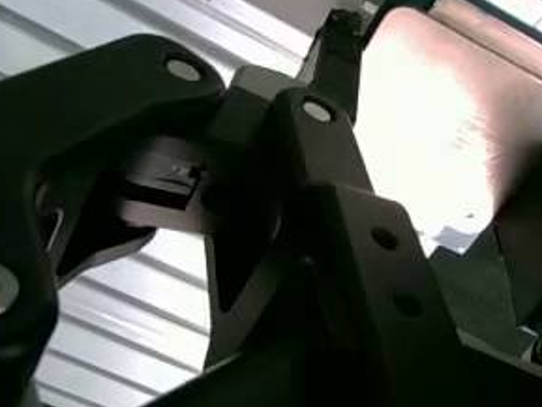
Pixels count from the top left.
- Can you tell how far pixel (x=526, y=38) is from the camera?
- 13.2cm
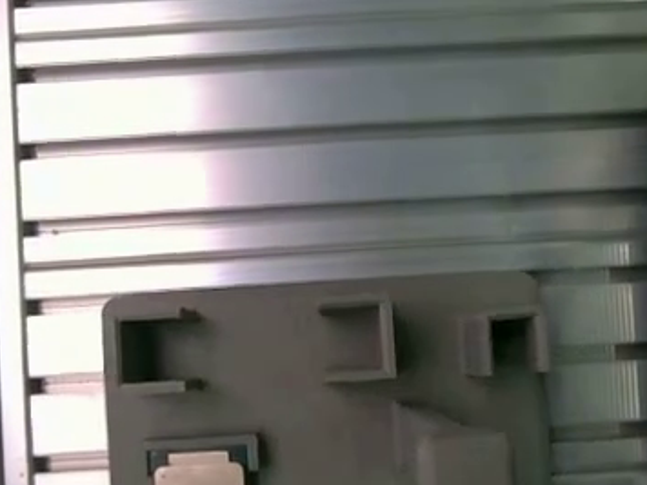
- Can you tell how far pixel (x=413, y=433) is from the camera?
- 30.1cm
